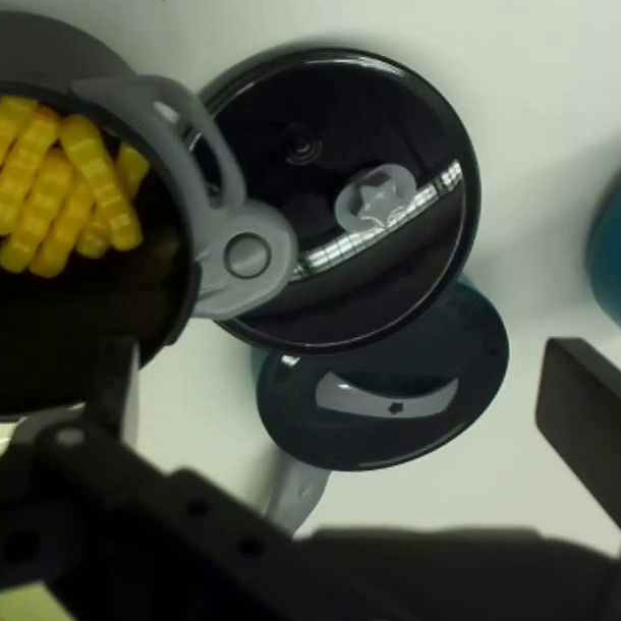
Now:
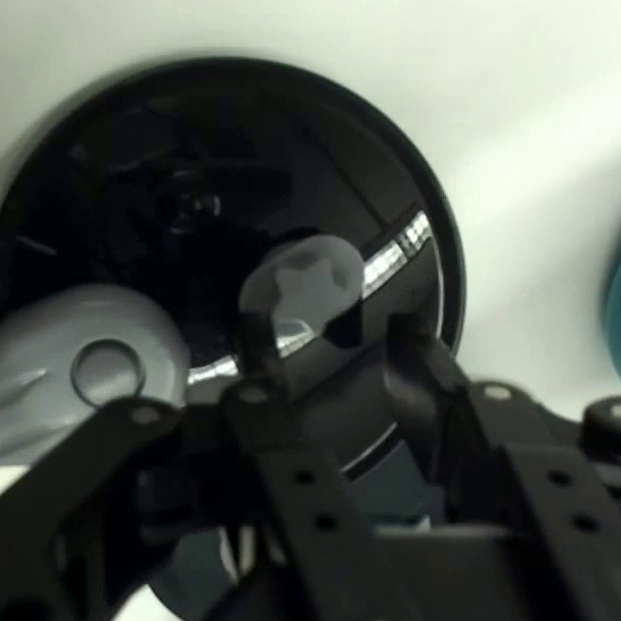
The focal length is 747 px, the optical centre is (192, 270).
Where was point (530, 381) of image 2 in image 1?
[532, 298]
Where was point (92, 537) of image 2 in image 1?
on the gripper
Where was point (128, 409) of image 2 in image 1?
on the gripper
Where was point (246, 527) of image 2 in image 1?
on the gripper
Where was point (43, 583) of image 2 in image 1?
on the gripper
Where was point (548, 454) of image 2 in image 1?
on the gripper
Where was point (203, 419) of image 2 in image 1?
on the gripper
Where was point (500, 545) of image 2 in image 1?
on the gripper
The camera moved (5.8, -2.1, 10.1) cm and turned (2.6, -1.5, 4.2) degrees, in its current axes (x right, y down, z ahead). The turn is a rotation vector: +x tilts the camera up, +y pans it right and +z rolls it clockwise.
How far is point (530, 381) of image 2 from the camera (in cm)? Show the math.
Same point in image 1: (532, 298)
Lens distortion: small
Corrected for the turn = (532, 298) rotated by (-2.6, 1.5, -4.2) degrees = (559, 306)
Parallax in y = 306 − 381 = -75 px
Pixels from centre = 306 − 270 = 36 px
Depth = (focal length × move down − pixels from centre × move ahead) / parallax = (747 × (-2.1) − 36 × 10.1) / (-75) = (-1568.7 − 363.6) / (-75) = -1932.3 / (-75) = 25.8 cm
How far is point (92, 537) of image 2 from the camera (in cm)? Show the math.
Same point in image 1: it moves with the camera, so can't triangulate
Depth by eye ≈ 10.0 cm
